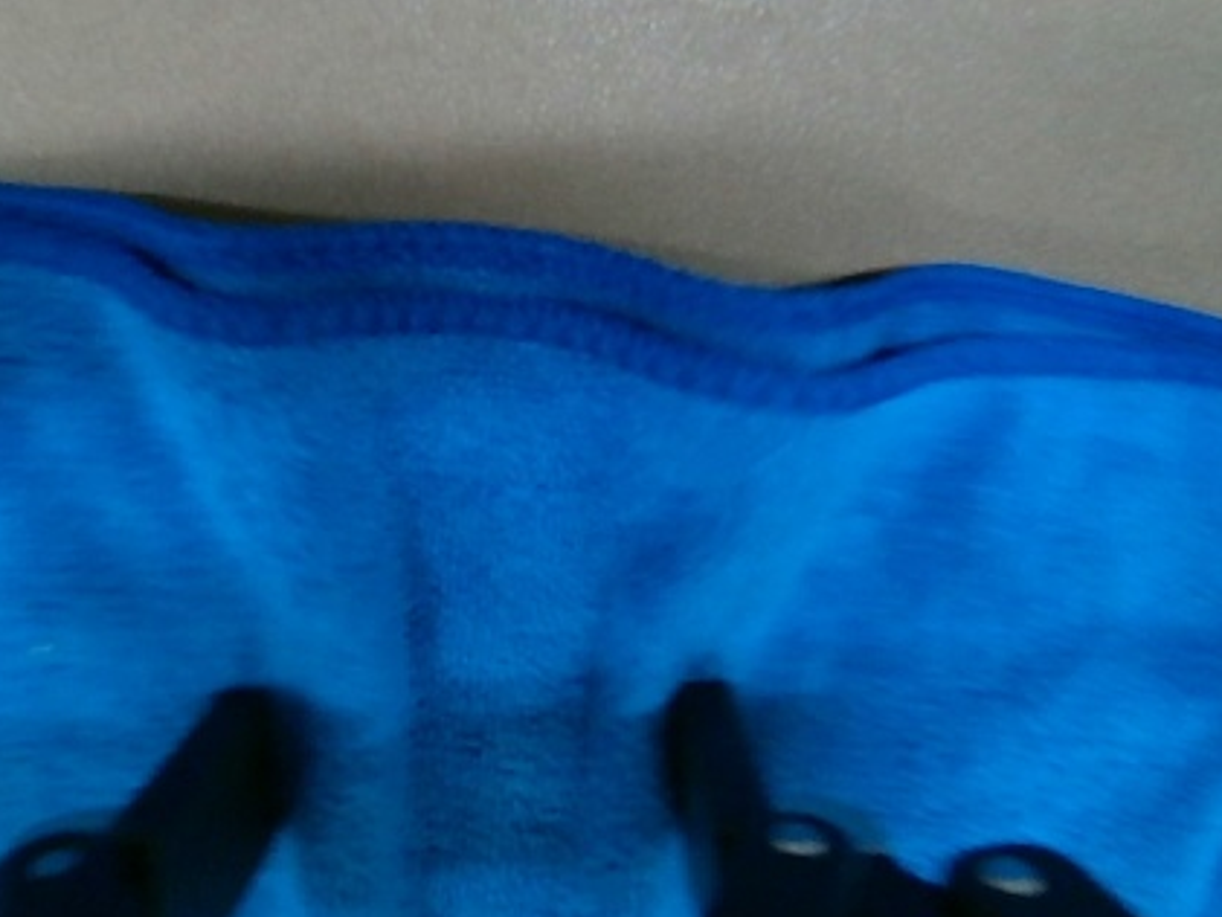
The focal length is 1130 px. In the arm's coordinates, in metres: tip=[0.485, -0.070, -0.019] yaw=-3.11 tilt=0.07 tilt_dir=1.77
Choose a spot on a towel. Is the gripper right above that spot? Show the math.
Towel: pixel (477, 494)
Spot straight below the gripper: (470, 735)
Error right in the image ~ 0.003 m
Error up in the image ~ 0.045 m
Image right, in the arm's axes = (cos(yaw), sin(yaw)) = (cos(-3.11), sin(-3.11)) = (-1.000, -0.032)
Image up, in the arm's axes = (-sin(yaw), cos(yaw)) = (0.032, -1.000)
Move = error right * image right + error up * image up = 0.003 * (-1.000, -0.032) + 0.045 * (0.032, -1.000) = (-0.002, -0.045) m
Goal = tip + move = (0.485, -0.070) + (-0.002, -0.045) = (0.483, -0.115) m
Distance to move = sqrt((-0.002)**2 + (-0.045)**2) = 0.045 m
Lined up (within 0.02 m)? 0.045 >= 0.02, so no
